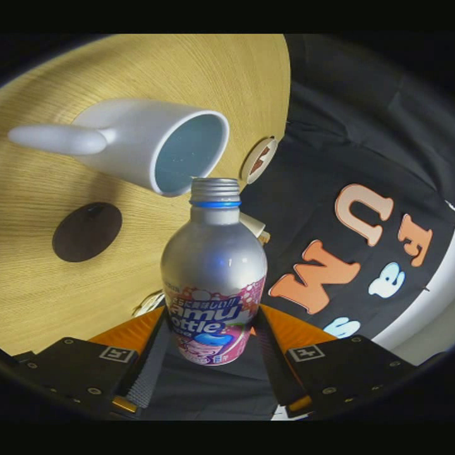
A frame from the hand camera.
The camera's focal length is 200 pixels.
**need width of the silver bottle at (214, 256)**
0.060 meters

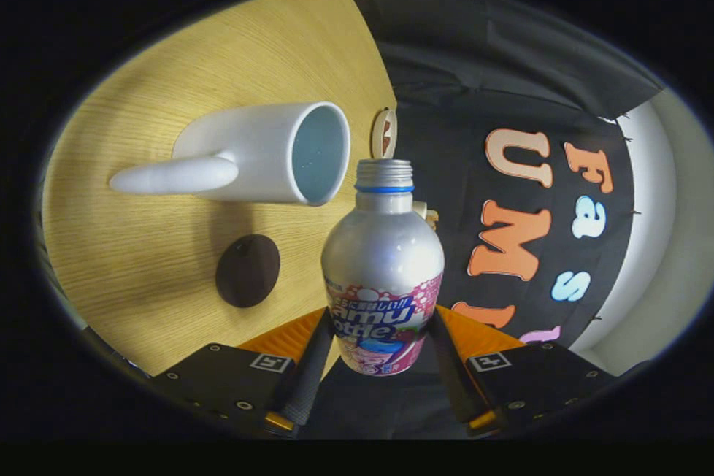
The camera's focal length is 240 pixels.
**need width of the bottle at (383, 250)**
0.060 meters

